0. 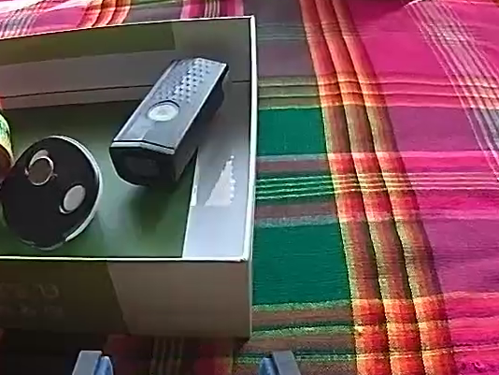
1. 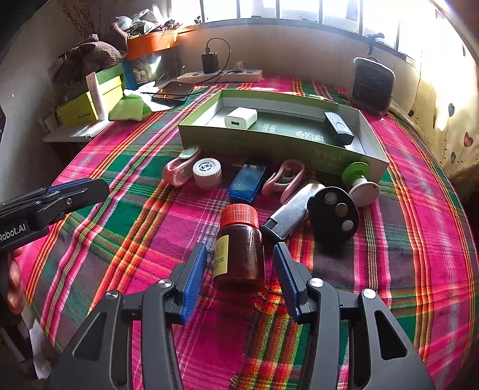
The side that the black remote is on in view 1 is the right.
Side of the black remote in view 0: left.
